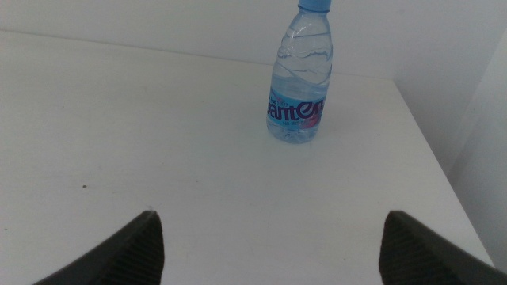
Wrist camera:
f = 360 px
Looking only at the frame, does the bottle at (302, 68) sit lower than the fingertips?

No.

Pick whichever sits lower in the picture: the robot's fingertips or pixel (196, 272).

In the picture, pixel (196, 272) appears lower than the robot's fingertips.

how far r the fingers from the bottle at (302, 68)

Estimated at 0.292 m.

